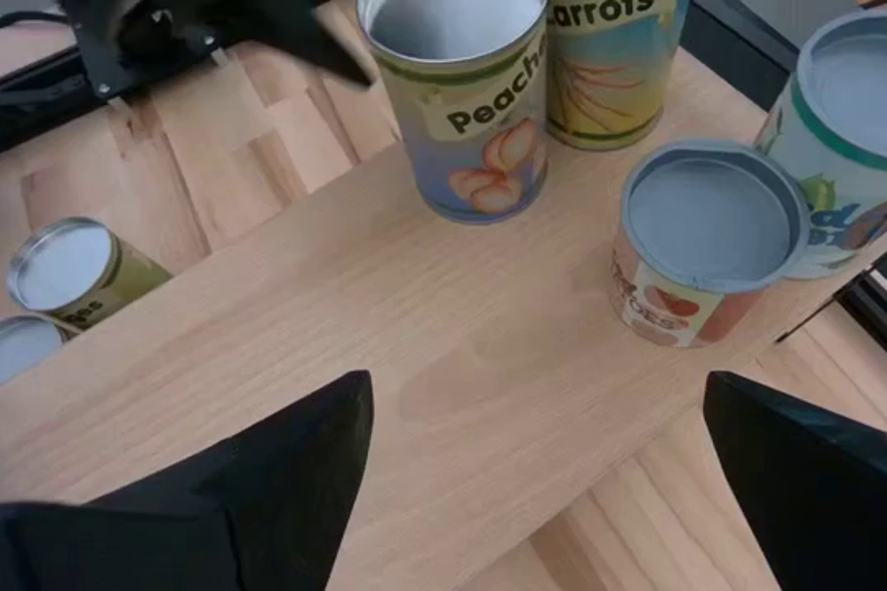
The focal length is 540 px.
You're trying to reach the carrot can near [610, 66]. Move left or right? Right
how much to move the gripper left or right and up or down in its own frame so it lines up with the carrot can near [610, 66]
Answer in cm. 3.8 centimetres right, 6.9 centimetres up
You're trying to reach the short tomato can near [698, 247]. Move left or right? Right
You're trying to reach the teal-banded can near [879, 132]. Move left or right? Right
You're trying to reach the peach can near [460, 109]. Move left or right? Left
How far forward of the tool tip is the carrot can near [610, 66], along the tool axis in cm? 15.3 centimetres
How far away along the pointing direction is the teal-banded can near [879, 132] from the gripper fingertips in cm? 8.8 centimetres
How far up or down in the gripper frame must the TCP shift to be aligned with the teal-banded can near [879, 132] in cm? 4.6 centimetres up
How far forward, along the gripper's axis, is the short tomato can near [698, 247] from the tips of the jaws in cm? 9.3 centimetres
